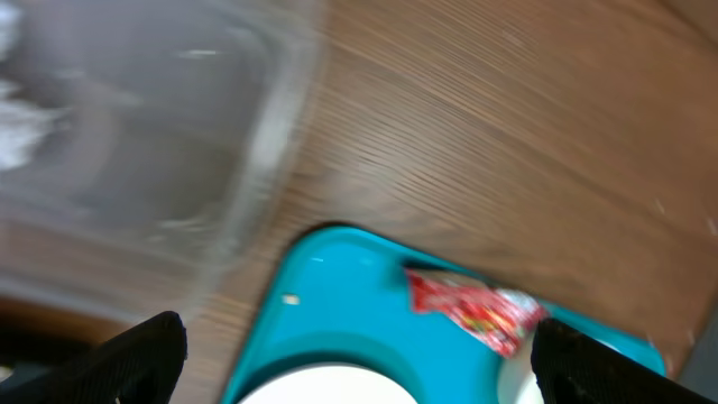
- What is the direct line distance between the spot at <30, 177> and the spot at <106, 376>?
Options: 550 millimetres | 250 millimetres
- 250 millimetres
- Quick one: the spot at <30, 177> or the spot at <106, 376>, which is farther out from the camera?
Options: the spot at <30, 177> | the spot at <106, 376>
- the spot at <30, 177>
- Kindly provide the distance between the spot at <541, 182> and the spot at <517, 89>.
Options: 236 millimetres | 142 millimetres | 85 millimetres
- 85 millimetres
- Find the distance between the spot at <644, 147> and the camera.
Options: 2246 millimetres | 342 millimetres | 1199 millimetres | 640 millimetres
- 342 millimetres
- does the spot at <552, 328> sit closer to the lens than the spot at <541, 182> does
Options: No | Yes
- Yes
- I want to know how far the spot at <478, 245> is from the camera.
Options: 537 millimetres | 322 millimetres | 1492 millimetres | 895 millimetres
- 322 millimetres
